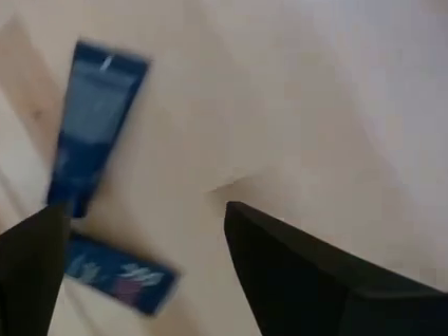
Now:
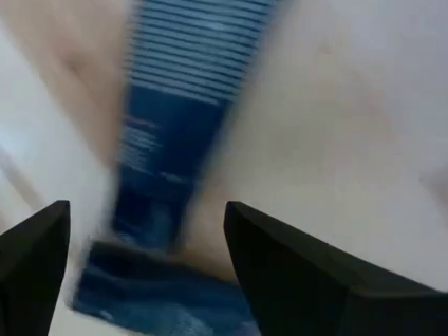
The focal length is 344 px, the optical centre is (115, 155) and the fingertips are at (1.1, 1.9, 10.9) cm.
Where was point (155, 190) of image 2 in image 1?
[72, 187]
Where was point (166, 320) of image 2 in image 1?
[74, 265]
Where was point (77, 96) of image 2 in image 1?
[37, 132]
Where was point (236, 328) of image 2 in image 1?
[118, 272]
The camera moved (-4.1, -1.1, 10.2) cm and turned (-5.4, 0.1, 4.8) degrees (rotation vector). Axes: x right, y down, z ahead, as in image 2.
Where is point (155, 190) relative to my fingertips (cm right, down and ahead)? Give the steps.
In image 1: (72, 187)
Lens distortion: small
Corrected for the turn = (72, 187) rotated by (5.4, -0.1, -4.8) degrees = (73, 158)
Disparity in x = 73 − 155 = -82 px
Pixels from centre = 73 − 115 = -42 px
Depth = (focal length × move right − pixels from centre × move ahead) / disparity = (344 × (-4.1) − (-42) × 10.2) / (-82) = (-1410.4 − (-428.4)) / (-82) = -982 / (-82) = 12.0 cm
Right of the camera = (x − centre x) × depth / focal length = (155 − 115) × 12.0 / 344 = 1.4 cm
Down from the camera = (y − centre y) × depth / focal length = (190 − 155) × 12.0 / 344 = 1.2 cm
From the fingertips = (right, down, depth) − fingertips = (1.4, 1.2, 12.0) − (1.1, 1.9, 10.9) = (0.3, -0.7, 1.1) cm
Would closing now pinch that exact spot? maybe
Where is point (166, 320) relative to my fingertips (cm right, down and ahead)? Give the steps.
In image 1: (74, 265)
Lens distortion: small
Corrected for the turn = (74, 265) rotated by (5.4, -0.1, -4.8) degrees = (82, 233)
Disparity in y = 233 − 320 = -87 px
Pixels from centre = 233 − 155 = 78 px
Depth = (focal length × move down − pixels from centre × move ahead) / disparity = (344 × (-1.1) − 78 × 10.2) / (-87) = (-378.4 − 795.6) / (-87) = -1174 / (-87) = 13.5 cm
Right of the camera = (x − centre x) × depth / focal length = (166 − 115) × 13.5 / 344 = 2.0 cm
Down from the camera = (y − centre y) × depth / focal length = (320 − 155) × 13.5 / 344 = 6.5 cm
From the fingertips = (right, down, depth) − fingertips = (2.0, 6.5, 13.5) − (1.1, 1.9, 10.9) = (0.9, 4.6, 2.6) cm
Would closing now pinch that exact spot? no
